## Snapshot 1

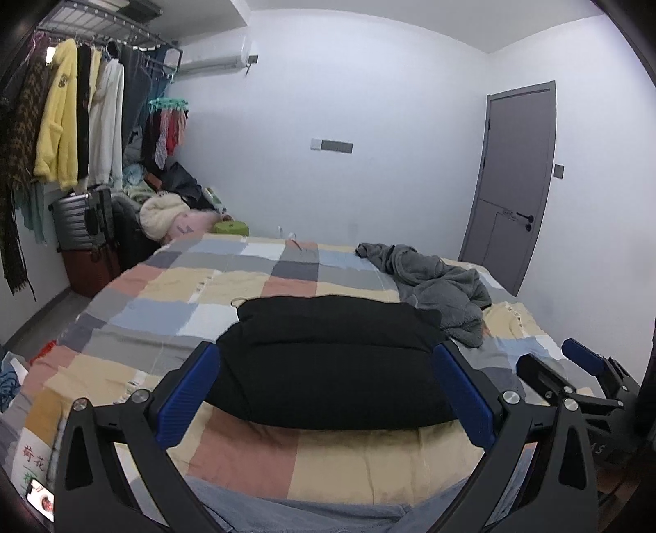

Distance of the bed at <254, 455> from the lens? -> 0.338m.
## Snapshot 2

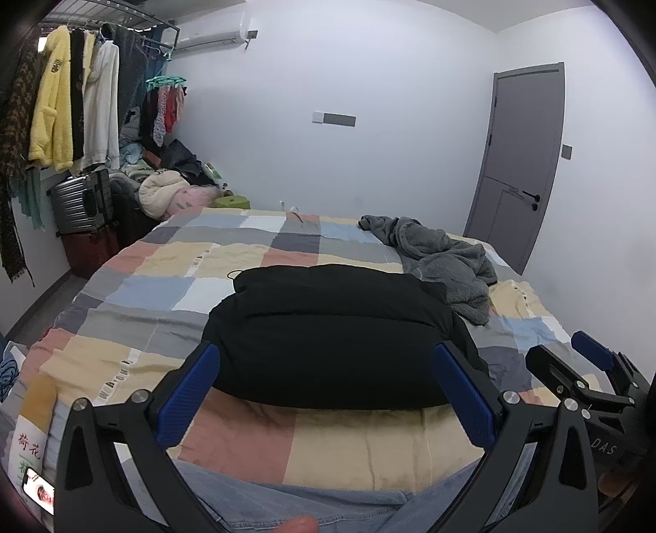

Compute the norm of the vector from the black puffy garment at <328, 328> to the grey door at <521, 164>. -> 1.927m.
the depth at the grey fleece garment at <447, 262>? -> 0.756m.
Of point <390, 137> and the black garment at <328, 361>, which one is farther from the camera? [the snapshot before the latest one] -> Point <390, 137>.
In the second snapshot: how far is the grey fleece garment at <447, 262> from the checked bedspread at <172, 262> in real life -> 0.908m.
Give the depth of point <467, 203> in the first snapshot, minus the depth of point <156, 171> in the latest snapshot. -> 0.510m.
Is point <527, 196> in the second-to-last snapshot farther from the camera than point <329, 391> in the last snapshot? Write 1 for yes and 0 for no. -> 1
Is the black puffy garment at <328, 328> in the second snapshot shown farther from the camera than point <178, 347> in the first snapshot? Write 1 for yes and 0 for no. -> 0
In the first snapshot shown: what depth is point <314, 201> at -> 2.062m.
